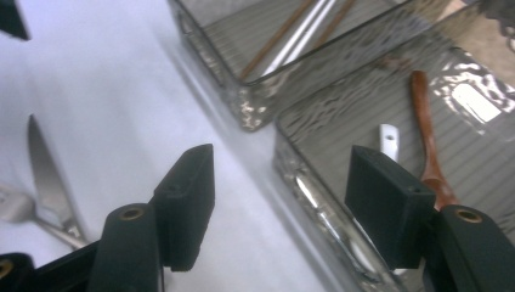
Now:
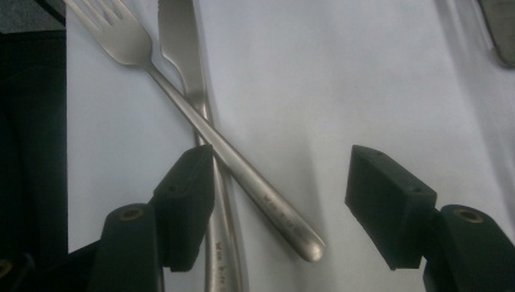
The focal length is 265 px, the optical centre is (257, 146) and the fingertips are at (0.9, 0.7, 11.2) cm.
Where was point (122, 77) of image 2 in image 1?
[16, 229]
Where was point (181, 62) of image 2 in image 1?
[55, 205]
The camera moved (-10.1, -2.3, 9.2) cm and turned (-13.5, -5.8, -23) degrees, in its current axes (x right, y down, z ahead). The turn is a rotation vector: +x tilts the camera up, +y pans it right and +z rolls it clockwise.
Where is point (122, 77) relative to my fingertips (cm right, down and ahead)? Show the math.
Match in image 1: (16, 229)
Lens distortion: small
With the camera's turn undone = (16, 229) rotated by (13.5, 5.8, 23) degrees = (61, 76)
Parallax in x = 61 − 122 = -61 px
Pixels from centre = 61 − 257 = -196 px
Depth = (focal length × move right − pixels from centre × move ahead) ÷ parallax = (265 × (-10.1) − (-196) × 9.2) ÷ (-61) = (-2676.5 − (-1803.2)) ÷ (-61) = -873.3 ÷ (-61) = 14.3 cm
Right of the camera = (x − centre x) × depth ÷ focal length = (122 − 257) × 14.3 ÷ 265 = -7.3 cm
Down from the camera = (y − centre y) × depth ÷ focal length = (77 − 146) × 14.3 ÷ 265 = -3.7 cm
From the fingertips = (right, down, depth) − fingertips = (-7.3, -3.7, 14.3) − (0.9, 0.7, 11.2) = (-8.2, -4.4, 3.1) cm
Between the fingers? no
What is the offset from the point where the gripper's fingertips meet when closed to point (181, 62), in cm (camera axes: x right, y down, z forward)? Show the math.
Match in image 1: (55, 205)
Lens distortion: small
With the camera's turn undone = (55, 205) rotated by (13.5, 5.8, 23) degrees = (98, 68)
Parallax in x = 98 − 181 = -83 px
Pixels from centre = 98 − 257 = -159 px
Depth = (focal length × move right − pixels from centre × move ahead) ÷ parallax = (265 × (-10.1) − (-159) × 9.2) ÷ (-83) = (-2676.5 − (-1462.8)) ÷ (-83) = -1213.7 ÷ (-83) = 14.6 cm
Right of the camera = (x − centre x) × depth ÷ focal length = (181 − 257) × 14.6 ÷ 265 = -4.2 cm
Down from the camera = (y − centre y) × depth ÷ focal length = (62 − 146) × 14.6 ÷ 265 = -4.6 cm
From the fingertips = (right, down, depth) − fingertips = (-4.2, -4.6, 14.6) − (0.9, 0.7, 11.2) = (-5.1, -5.3, 3.4) cm
Between the fingers? no
